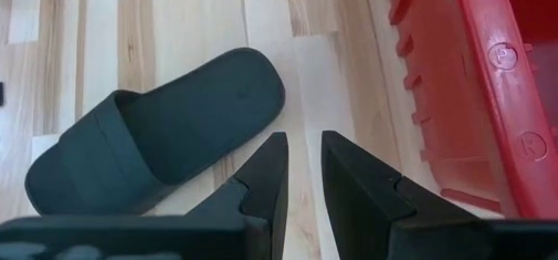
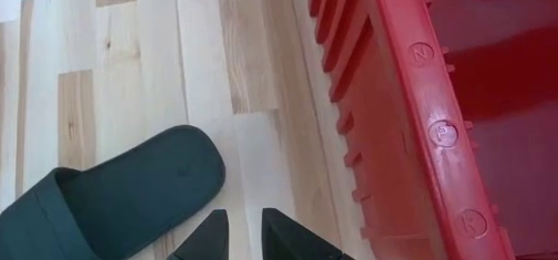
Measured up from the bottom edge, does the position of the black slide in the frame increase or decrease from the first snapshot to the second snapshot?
decrease
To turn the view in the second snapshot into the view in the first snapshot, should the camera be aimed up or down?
down
